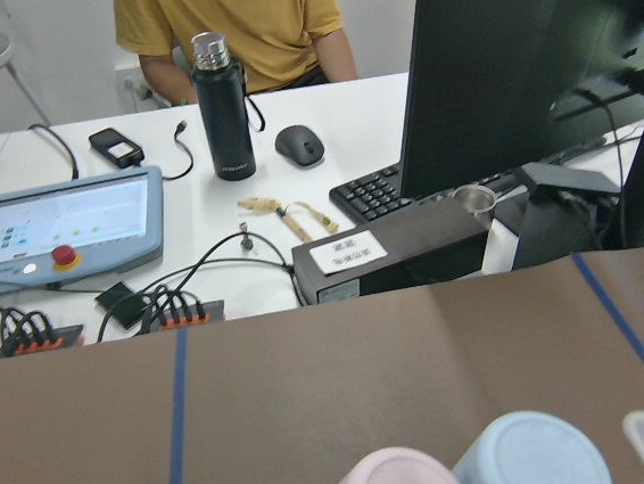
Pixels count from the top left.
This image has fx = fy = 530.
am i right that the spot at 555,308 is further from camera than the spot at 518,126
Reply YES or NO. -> NO.
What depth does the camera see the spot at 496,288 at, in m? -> 0.518 metres.
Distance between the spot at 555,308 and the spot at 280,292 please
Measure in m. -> 0.325 metres.
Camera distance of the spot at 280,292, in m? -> 0.675 metres.
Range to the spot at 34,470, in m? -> 0.408 metres.
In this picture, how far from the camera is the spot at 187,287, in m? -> 0.693 metres.
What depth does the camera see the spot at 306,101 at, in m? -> 1.051 metres.
